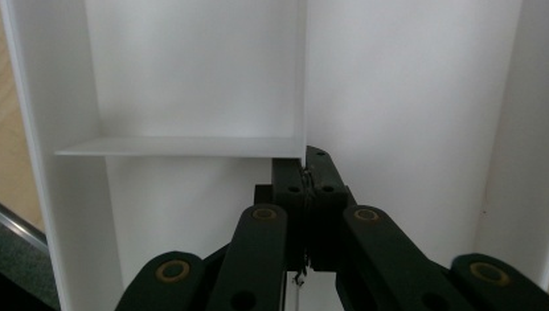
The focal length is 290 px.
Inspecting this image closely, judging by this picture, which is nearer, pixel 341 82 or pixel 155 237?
pixel 341 82

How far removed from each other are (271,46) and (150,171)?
7.5cm

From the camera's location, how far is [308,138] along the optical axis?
122 millimetres

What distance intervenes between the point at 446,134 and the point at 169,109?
117mm

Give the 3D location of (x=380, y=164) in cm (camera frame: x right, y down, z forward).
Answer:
(4.7, 0.4, 12.7)

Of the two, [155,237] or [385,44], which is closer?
[385,44]

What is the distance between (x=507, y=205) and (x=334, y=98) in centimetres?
8.5

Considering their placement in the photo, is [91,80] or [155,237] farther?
[155,237]

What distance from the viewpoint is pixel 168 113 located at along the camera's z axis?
0.120m

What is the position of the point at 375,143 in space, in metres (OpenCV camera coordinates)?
(0.043, -0.005, 0.123)

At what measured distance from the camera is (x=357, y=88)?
0.115 m

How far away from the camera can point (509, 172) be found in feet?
0.385

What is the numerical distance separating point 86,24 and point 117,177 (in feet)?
0.211

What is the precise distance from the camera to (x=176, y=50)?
0.109m

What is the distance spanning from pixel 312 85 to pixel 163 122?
0.064 meters

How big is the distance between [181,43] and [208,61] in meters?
0.012

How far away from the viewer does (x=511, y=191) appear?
117 millimetres

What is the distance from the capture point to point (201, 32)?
106mm

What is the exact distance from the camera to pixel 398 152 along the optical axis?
12.4 cm

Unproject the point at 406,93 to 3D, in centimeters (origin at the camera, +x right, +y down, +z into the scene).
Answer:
(5.3, -2.5, 11.5)

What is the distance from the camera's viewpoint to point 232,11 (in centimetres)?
10.3
